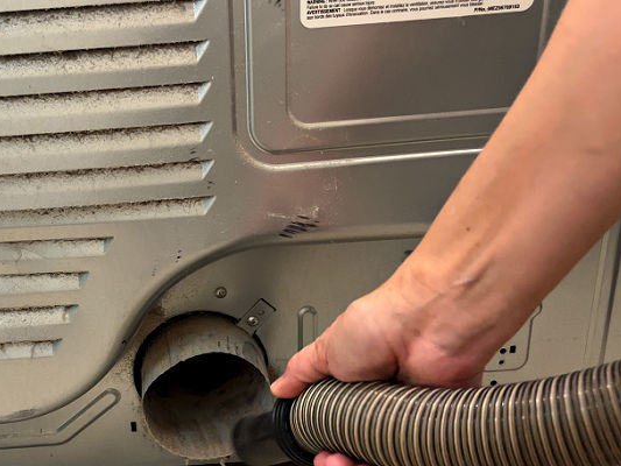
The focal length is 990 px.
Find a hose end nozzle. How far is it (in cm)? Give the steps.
Position in the image: (269, 438)
Edges: (234, 428), (313, 456)
Size in pixels = √((313 - 234)² + (456 - 428)²) = 84 px
Real size ≈ 6.0 cm
Depth = focal length × real size / size in pixels = 990 × 6.0 / 84 = 70.7 cm
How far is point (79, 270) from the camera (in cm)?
68.4
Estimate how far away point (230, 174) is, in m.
0.659
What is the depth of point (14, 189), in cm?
66.1
